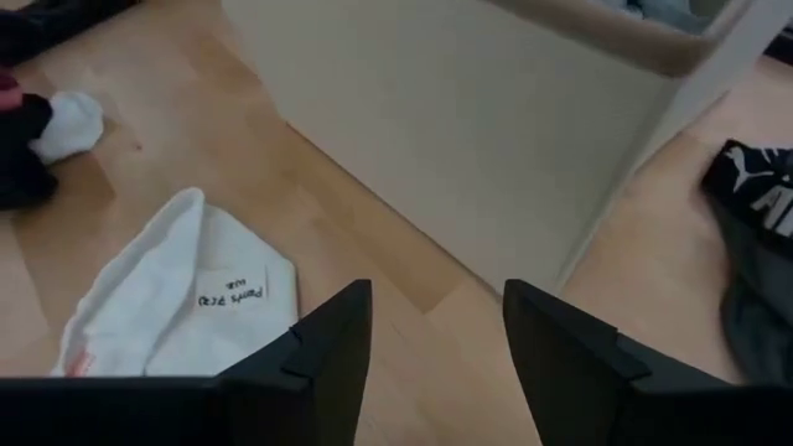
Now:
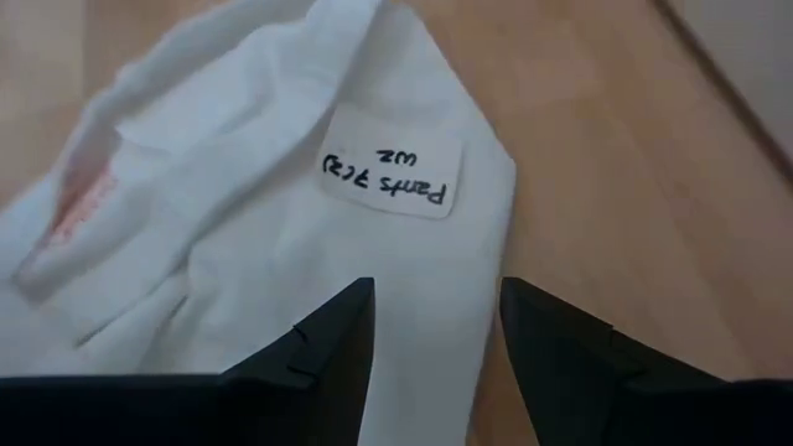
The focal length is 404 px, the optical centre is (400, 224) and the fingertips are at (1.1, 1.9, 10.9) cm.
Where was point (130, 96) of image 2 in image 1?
[87, 313]
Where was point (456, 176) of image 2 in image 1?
[265, 280]
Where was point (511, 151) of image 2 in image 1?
[288, 258]
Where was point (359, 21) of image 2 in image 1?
[195, 227]
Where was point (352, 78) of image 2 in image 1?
[203, 255]
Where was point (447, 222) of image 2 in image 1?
[267, 304]
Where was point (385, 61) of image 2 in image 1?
[216, 240]
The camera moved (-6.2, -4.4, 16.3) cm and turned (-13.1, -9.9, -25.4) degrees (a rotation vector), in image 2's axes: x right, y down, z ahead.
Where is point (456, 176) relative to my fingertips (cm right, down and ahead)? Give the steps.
In image 1: (265, 280)
Lens distortion: small
With the camera's turn undone = (265, 280) rotated by (13.1, 9.9, 25.4) degrees = (346, 143)
Parallax in x = 346 − 456 = -110 px
Pixels from centre = 346 − 400 = -54 px
Depth = (focal length × move right − pixels from centre × move ahead) ÷ parallax = (404 × (-6.2) − (-54) × 16.3) ÷ (-110) = (-2504.8 − (-880.2)) ÷ (-110) = -1624.6 ÷ (-110) = 14.8 cm
Right of the camera = (x − centre x) × depth ÷ focal length = (456 − 400) × 14.8 ÷ 404 = 2.1 cm
Down from the camera = (y − centre y) × depth ÷ focal length = (176 − 224) × 14.8 ÷ 404 = -1.8 cm
From the fingertips = (right, down, depth) − fingertips = (2.1, -1.8, 14.8) − (1.1, 1.9, 10.9) = (1.0, -3.7, 3.9) cm
Between the fingers? no
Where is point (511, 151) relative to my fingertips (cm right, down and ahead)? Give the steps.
In image 1: (288, 258)
Lens distortion: small
With the camera's turn undone = (288, 258) rotated by (13.1, 9.9, 25.4) degrees = (374, 133)
Parallax in x = 374 − 511 = -137 px
Pixels from centre = 374 − 400 = -26 px
Depth = (focal length × move right − pixels from centre × move ahead) ÷ parallax = (404 × (-6.2) − (-26) × 16.3) ÷ (-137) = (-2504.8 − (-423.8)) ÷ (-137) = -2081 ÷ (-137) = 15.2 cm
Right of the camera = (x − centre x) × depth ÷ focal length = (511 − 400) × 15.2 ÷ 404 = 4.2 cm
Down from the camera = (y − centre y) × depth ÷ focal length = (151 − 224) × 15.2 ÷ 404 = -2.7 cm
From the fingertips = (right, down, depth) − fingertips = (4.2, -2.7, 15.2) − (1.1, 1.9, 10.9) = (3.1, -4.6, 4.3) cm
Between the fingers? no
